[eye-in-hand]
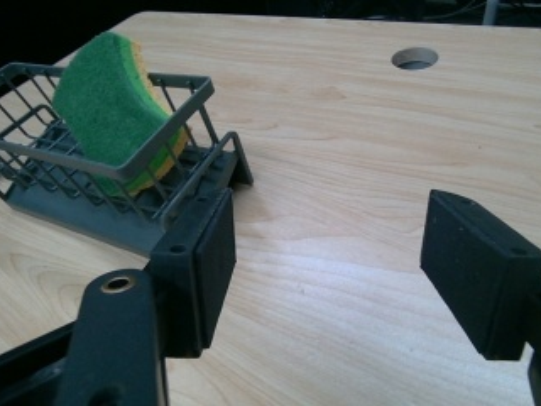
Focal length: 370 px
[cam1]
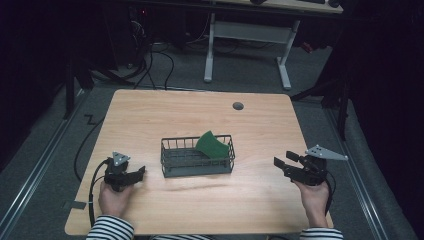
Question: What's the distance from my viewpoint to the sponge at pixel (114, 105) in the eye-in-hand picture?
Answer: Roughly 9.7 inches from the viewpoint.

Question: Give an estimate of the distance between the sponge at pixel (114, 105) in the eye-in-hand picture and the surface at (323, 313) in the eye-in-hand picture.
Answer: The distance is about 7.5 inches.

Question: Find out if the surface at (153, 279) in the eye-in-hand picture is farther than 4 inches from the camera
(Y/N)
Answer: N

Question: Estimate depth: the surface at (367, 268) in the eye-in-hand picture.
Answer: It's roughly 9.5 inches from the lens.

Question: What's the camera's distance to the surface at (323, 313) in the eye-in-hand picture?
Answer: Close to 8.9 inches.

